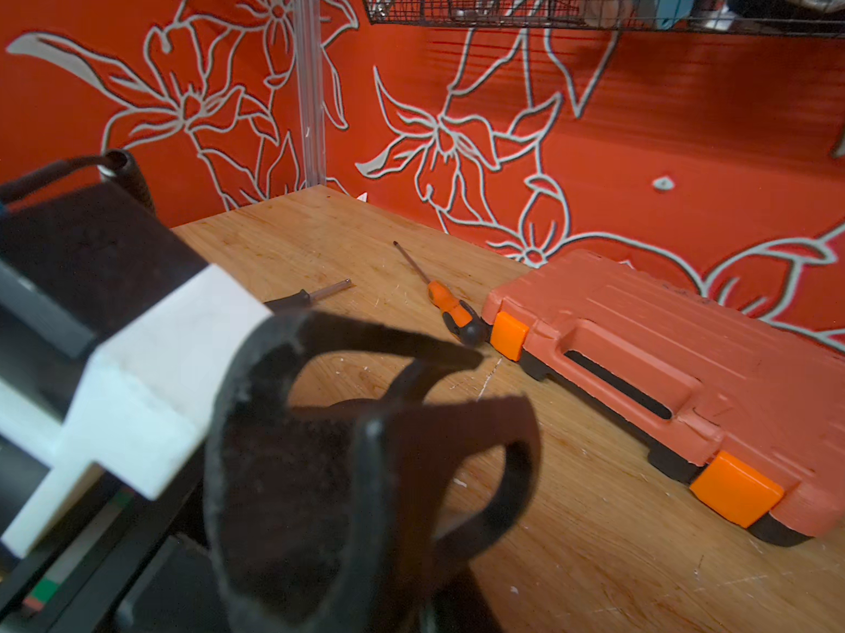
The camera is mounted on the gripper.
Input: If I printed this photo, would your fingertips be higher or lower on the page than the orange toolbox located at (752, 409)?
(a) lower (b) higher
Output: a
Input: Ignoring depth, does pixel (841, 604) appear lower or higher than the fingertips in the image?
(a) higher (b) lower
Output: b
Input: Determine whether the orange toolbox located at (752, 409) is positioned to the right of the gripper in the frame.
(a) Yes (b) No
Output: a
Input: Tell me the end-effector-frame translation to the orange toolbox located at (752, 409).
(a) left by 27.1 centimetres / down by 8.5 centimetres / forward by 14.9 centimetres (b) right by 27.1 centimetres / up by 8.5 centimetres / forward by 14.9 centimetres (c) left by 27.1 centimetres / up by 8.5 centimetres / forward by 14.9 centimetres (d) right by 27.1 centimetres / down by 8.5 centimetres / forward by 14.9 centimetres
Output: d
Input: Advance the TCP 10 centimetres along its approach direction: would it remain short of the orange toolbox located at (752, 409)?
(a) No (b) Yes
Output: b
